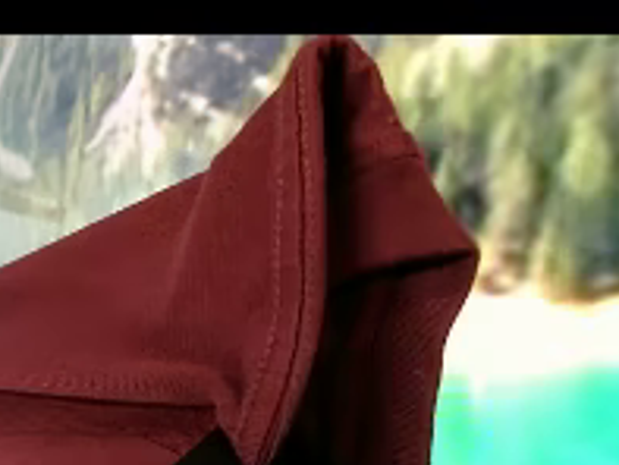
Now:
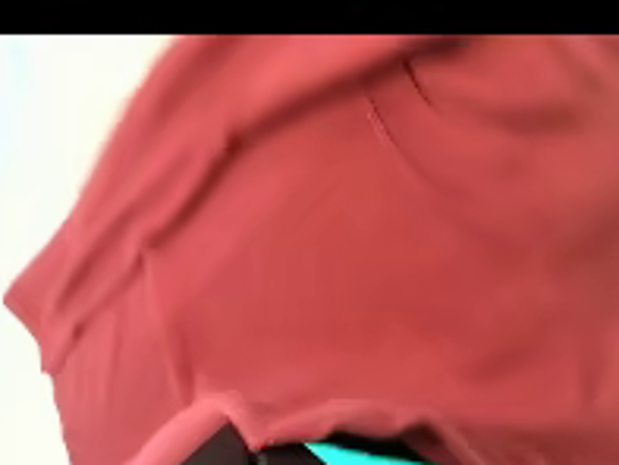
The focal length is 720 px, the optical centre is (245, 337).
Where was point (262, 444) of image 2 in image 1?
on the gripper
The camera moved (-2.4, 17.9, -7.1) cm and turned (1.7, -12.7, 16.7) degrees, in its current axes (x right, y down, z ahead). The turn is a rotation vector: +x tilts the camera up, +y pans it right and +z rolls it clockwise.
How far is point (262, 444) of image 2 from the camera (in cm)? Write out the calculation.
Same point in image 1: it moves with the camera, so can't triangulate
Depth ≈ 17.2 cm
